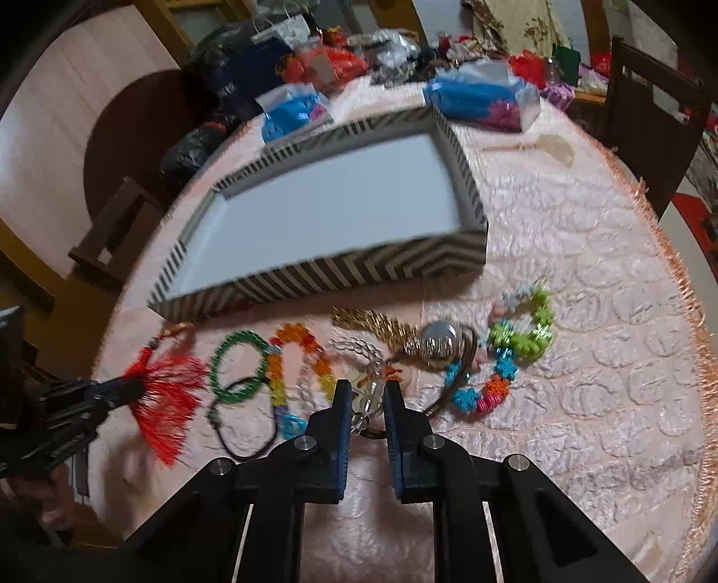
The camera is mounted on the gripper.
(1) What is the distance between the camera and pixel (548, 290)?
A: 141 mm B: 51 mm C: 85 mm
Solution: A
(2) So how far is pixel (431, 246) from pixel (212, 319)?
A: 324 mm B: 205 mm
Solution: B
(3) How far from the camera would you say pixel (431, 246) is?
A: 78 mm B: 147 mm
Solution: B
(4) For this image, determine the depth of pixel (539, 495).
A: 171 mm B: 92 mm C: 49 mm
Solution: C
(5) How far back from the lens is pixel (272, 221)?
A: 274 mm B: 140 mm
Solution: A
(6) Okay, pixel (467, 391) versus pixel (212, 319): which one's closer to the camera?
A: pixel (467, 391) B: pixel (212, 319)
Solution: A
